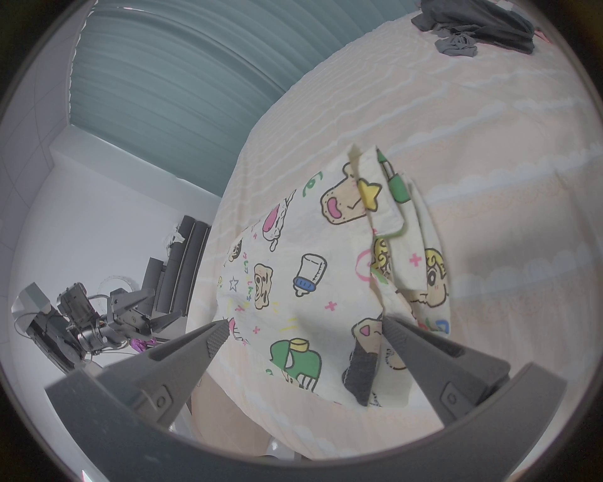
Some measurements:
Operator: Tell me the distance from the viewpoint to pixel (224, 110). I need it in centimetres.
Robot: ~114.5 cm
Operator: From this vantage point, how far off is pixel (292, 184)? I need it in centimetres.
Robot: ~28.7 cm
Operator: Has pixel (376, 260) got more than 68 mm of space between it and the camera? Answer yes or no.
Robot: yes
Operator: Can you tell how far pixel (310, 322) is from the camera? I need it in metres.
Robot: ~0.112 m
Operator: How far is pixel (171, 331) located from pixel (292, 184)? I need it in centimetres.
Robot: ~229.3 cm
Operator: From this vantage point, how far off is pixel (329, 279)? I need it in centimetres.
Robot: ~11.6 cm
